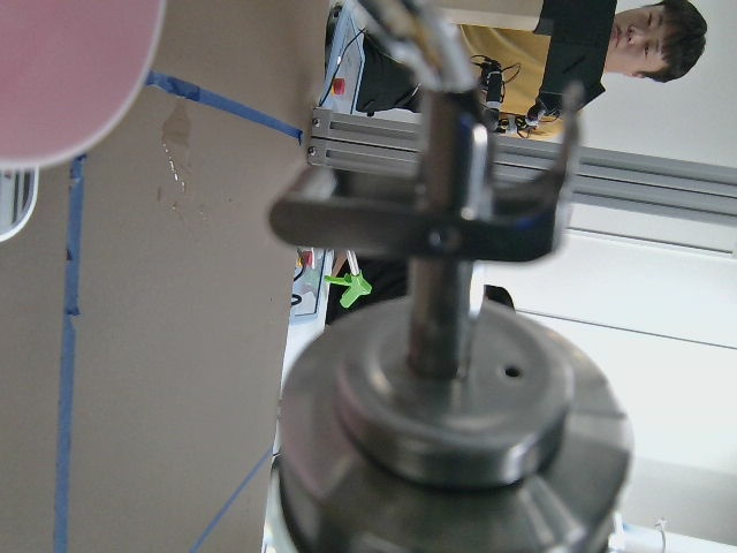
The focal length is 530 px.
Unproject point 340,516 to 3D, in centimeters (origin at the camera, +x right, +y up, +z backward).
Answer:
(-0.6, -5.0, -10.9)

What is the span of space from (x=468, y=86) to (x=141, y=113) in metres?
0.254

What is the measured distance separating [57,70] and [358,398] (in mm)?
91

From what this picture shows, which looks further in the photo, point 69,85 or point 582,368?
point 582,368

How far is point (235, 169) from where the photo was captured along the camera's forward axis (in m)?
0.446

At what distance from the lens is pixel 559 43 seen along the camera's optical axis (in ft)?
3.813

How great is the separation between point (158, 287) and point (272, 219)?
269 millimetres

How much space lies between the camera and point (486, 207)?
0.116 metres

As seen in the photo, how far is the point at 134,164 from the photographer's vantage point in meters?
0.307

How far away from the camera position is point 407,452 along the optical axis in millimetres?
113

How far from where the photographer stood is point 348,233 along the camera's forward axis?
0.380ft

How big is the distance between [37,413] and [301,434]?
20.6 centimetres

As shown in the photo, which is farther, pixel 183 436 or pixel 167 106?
pixel 183 436

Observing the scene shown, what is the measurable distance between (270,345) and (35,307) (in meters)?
0.384

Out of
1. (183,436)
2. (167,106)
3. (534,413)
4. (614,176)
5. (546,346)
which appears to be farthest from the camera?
(614,176)

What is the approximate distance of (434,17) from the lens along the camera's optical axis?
11.3cm

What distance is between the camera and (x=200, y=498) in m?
0.496

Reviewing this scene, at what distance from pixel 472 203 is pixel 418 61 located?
3.2cm

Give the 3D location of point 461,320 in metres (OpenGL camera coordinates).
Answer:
(0.021, -0.011, -0.125)

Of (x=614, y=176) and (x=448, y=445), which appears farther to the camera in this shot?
(x=614, y=176)

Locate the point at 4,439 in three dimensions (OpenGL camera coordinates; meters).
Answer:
(-0.169, -0.076, -0.245)

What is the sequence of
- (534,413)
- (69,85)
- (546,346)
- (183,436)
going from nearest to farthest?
1. (69,85)
2. (534,413)
3. (546,346)
4. (183,436)

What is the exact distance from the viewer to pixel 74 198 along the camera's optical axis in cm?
26.4
